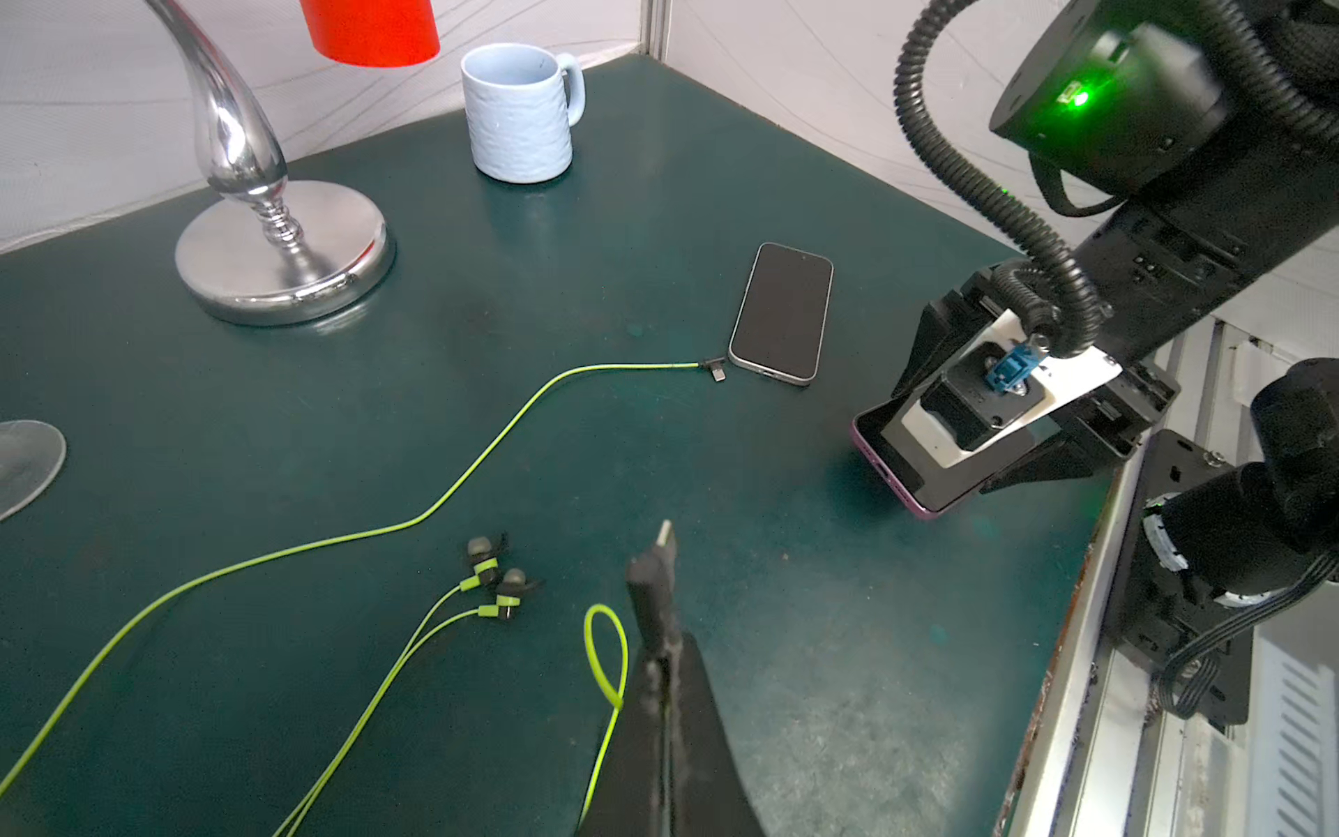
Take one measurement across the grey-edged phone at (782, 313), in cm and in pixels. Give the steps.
Physical size ~ 7.3 cm
Opposite edges: (742, 301), (824, 326)
Size in pixels = sqrt((824 - 742)**2 + (326 - 301)**2) = 86 px
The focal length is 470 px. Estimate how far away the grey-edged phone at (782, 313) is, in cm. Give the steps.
Depth = focal length * physical size / size in pixels = 470 * 7.3 / 86 = 39.9 cm
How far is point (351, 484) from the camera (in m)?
0.285
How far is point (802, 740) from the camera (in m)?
0.236
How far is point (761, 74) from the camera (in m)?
0.648
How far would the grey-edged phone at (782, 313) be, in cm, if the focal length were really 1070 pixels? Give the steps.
Depth = focal length * physical size / size in pixels = 1070 * 7.3 / 86 = 90.8 cm
